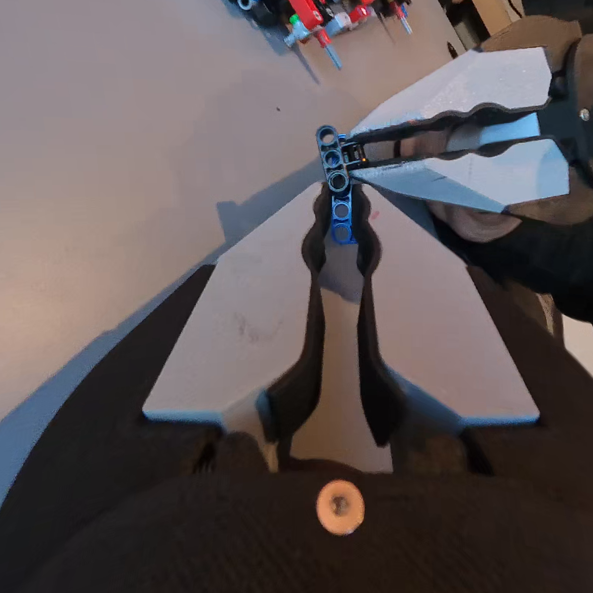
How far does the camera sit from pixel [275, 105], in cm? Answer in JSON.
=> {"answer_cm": 19.2}
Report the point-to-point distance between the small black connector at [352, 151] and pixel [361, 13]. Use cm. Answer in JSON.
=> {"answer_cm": 18.0}
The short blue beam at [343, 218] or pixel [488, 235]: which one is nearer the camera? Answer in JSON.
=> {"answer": "short blue beam at [343, 218]"}
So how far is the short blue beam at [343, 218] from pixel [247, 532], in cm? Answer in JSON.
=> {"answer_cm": 9.9}
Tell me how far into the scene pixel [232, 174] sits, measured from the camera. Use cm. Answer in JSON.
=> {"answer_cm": 16.4}
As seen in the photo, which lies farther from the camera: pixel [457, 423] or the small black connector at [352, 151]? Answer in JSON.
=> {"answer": "small black connector at [352, 151]"}
